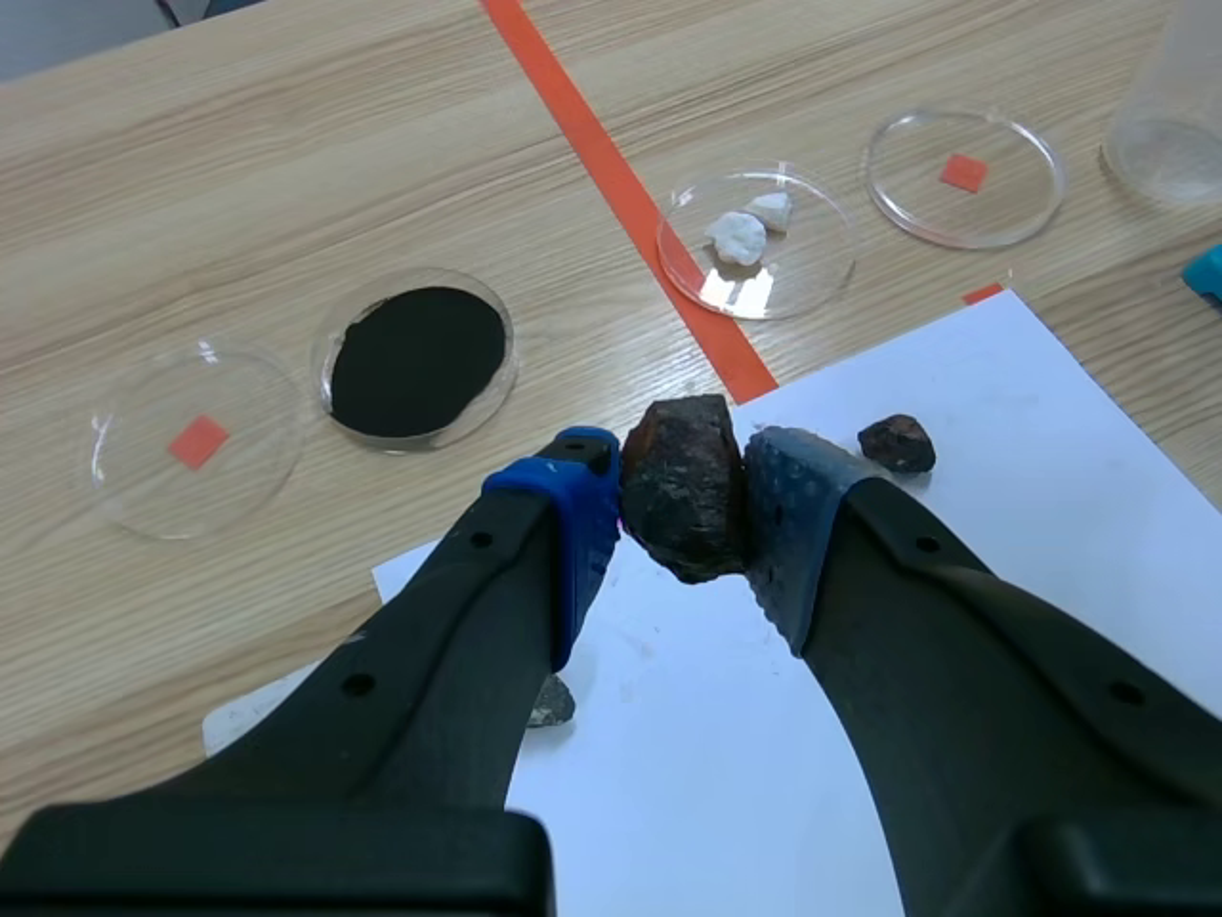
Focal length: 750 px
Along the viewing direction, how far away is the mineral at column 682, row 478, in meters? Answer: about 0.141 m
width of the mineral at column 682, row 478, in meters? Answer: about 0.024 m
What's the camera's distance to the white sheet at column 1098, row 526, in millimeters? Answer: about 282 mm
